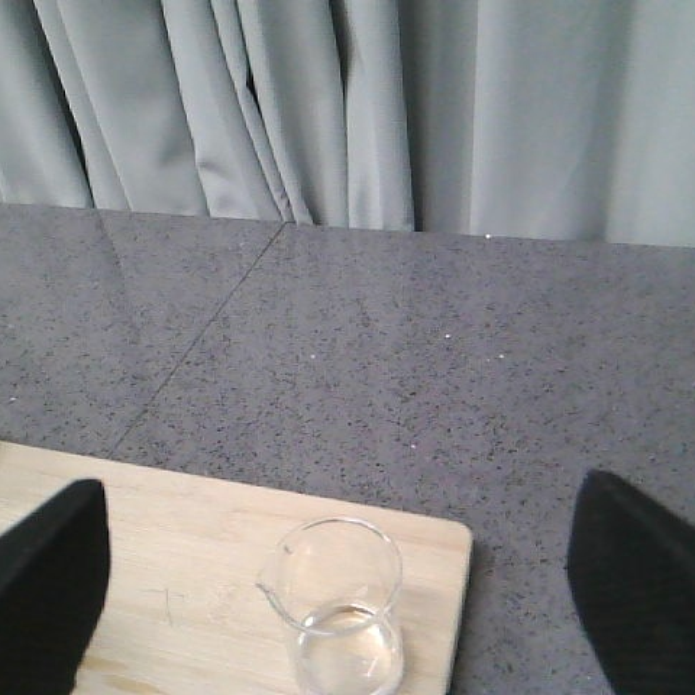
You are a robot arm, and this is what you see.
**Question:** Should the jaws be shifted right to match up with the wooden board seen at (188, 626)?
1) Yes
2) No
**Answer:** 2

**Question:** Going 78 mm along the direction the fingers point: short of the wooden board still?
1) No
2) Yes
**Answer:** 2

**Question:** Measure how far the wooden board sits above or below the gripper's centerline in the wrist view.
1) up 156 mm
2) down 156 mm
**Answer:** 2

